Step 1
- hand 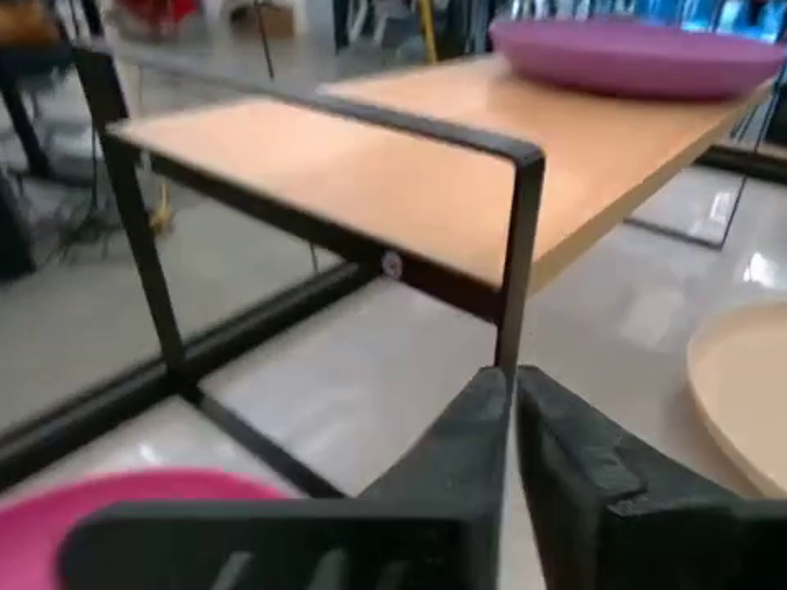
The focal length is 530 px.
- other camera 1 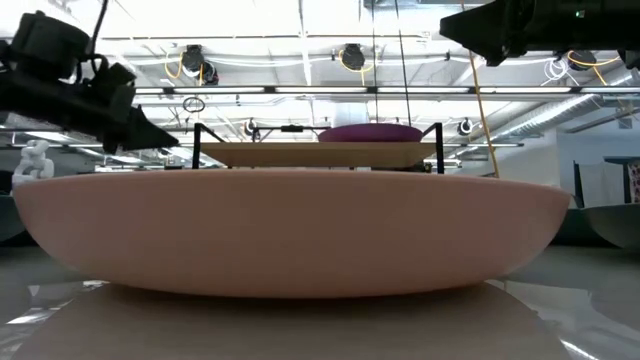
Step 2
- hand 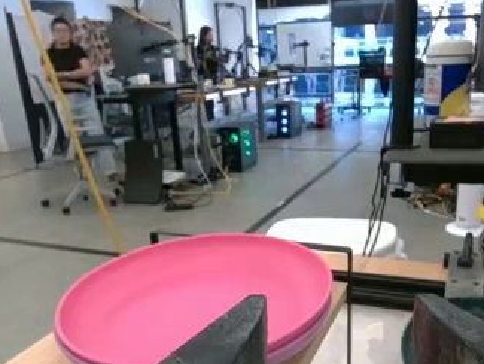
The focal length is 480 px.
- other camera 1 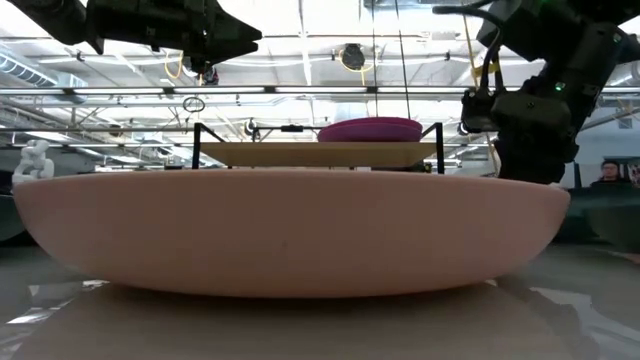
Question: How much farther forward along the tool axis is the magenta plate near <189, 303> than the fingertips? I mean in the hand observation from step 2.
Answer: approximately 25.2 cm

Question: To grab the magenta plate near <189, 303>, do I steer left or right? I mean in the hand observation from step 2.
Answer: left

